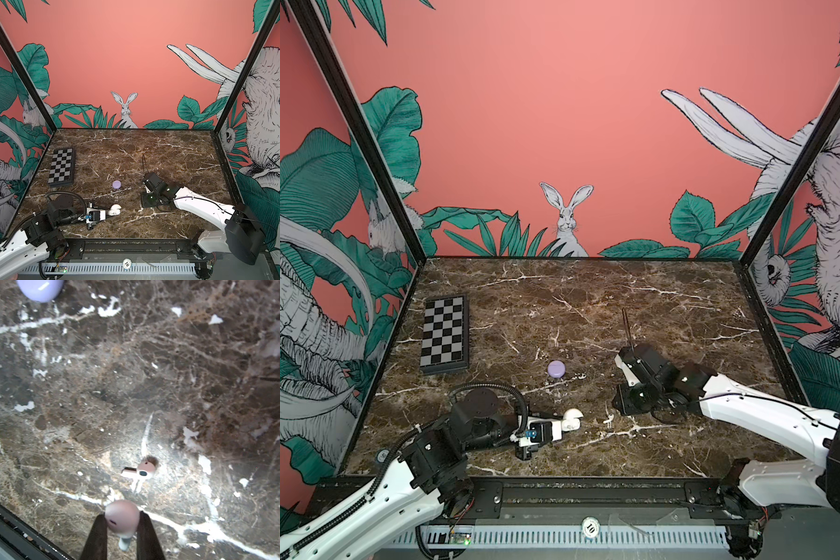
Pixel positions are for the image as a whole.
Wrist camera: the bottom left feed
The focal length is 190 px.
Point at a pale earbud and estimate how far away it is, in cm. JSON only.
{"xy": [121, 520], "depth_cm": 8.4}
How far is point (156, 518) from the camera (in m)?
0.172
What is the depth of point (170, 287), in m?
0.143
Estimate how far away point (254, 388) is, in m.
0.131
